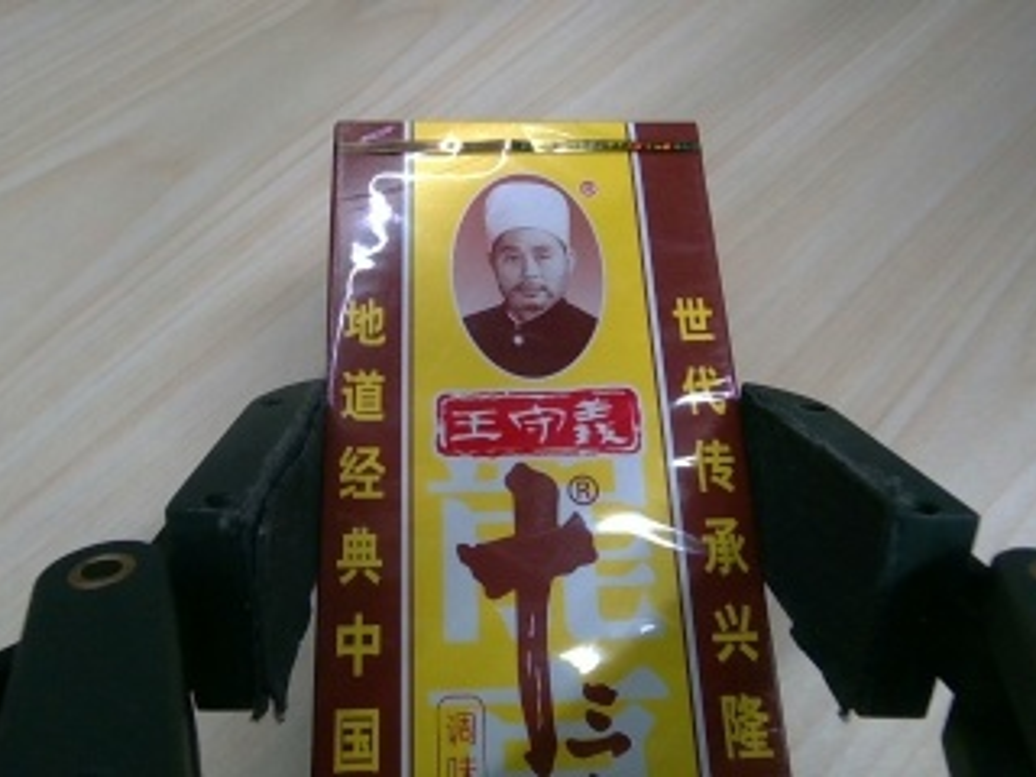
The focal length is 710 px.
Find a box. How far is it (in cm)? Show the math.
Location: (542, 623)
Opposite edges: (328, 450), (743, 450)
Size in pixels = 743 - 328 = 415 px
True size ≈ 5.0 cm
Depth = focal length · true size / size in pixels = 710 · 5.0 / 415 = 8.6 cm
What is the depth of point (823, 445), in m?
0.075
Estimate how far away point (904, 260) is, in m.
0.157
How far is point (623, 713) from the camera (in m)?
0.075
